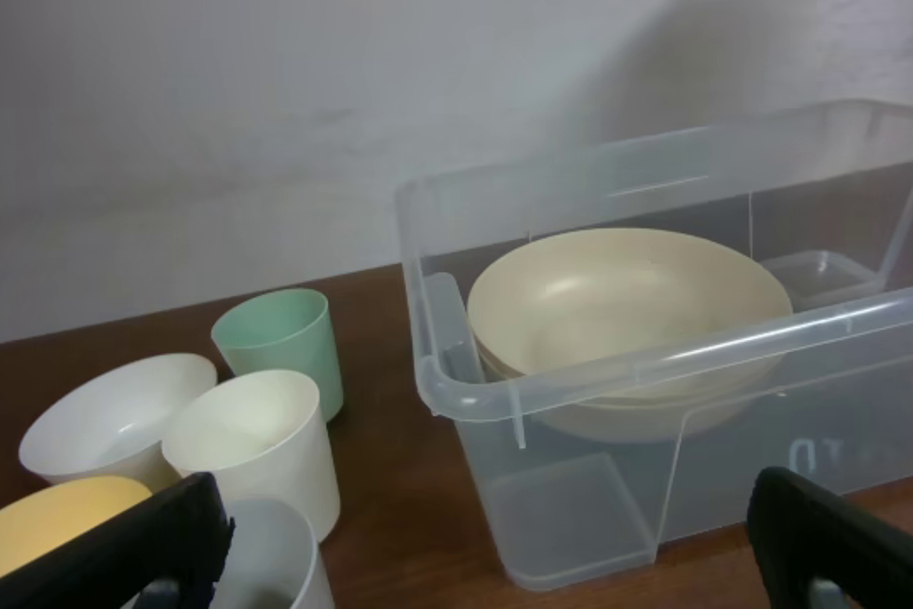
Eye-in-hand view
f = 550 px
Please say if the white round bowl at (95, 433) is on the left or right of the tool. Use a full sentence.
From the hand's current position, the white round bowl at (95, 433) is to the left.

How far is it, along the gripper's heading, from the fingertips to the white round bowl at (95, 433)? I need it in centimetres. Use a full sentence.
Moving straight along its axis, the tool tip reaches the level of the white round bowl at (95, 433) after 24.4cm.

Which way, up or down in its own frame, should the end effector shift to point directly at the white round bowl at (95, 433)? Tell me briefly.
Move the gripper down.

